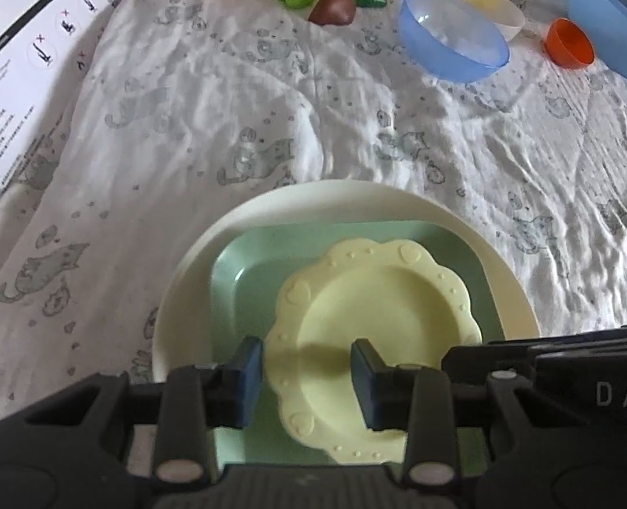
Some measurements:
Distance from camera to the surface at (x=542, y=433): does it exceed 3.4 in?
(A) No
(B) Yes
(A) No
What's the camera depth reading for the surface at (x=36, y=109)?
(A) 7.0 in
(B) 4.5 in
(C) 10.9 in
(C) 10.9 in
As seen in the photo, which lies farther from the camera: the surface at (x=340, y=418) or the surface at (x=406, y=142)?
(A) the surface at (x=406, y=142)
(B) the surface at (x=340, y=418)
(A) the surface at (x=406, y=142)
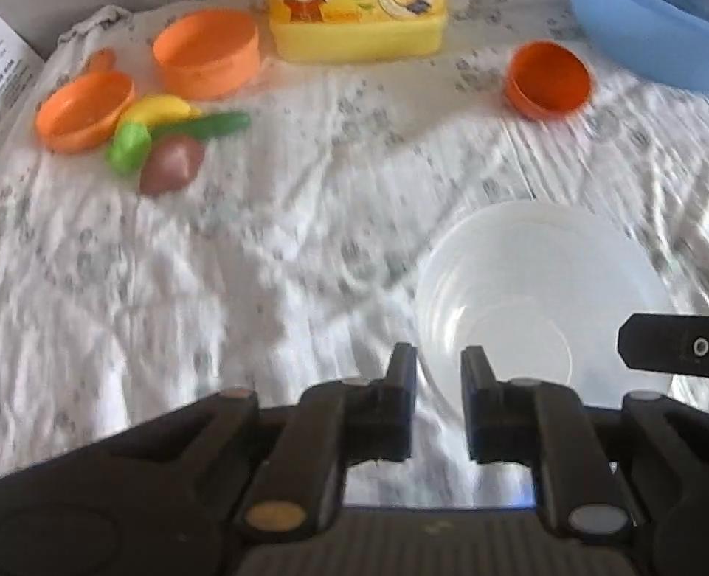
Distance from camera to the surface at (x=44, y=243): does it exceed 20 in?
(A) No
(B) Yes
(A) No
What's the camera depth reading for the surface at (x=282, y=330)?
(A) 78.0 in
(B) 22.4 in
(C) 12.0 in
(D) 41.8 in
(C) 12.0 in
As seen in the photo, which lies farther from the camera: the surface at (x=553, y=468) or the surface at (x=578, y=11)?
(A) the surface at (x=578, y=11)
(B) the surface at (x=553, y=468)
(A) the surface at (x=578, y=11)
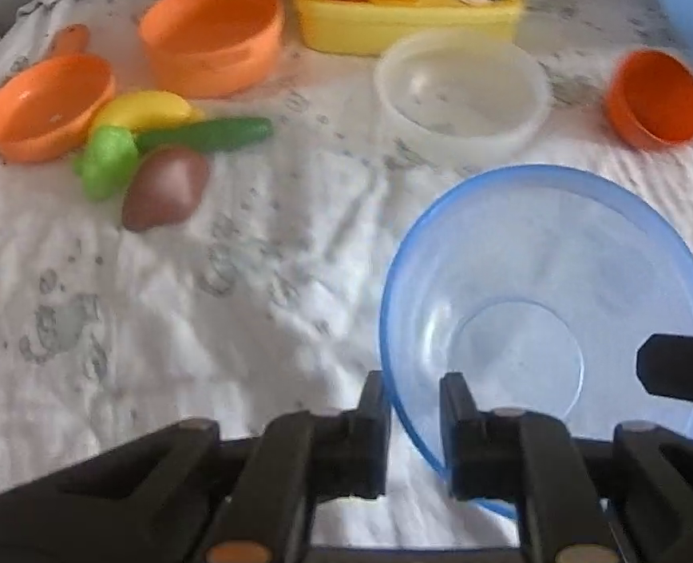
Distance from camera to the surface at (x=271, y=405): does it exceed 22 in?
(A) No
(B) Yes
(A) No
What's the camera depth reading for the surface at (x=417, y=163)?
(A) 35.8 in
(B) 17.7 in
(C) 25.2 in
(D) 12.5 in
(D) 12.5 in
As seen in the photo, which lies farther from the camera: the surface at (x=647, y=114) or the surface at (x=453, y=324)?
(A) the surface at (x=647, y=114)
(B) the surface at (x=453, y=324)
(A) the surface at (x=647, y=114)
